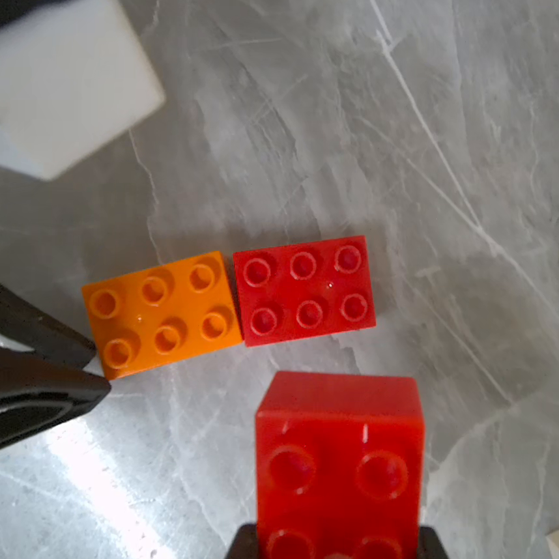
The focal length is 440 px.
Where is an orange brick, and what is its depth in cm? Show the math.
Pixel: (159, 312)
Endpoints: (93, 333), (231, 298)
Apparent size = sqrt((231 - 93)**2 + (333 - 298)**2) = 142 px
True size ~ 4.7 cm
Distance = focal length * true size / apparent size = 440 * 4.7 / 142 = 14.6 cm
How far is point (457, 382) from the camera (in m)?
0.19
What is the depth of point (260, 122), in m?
0.17
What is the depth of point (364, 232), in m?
0.18
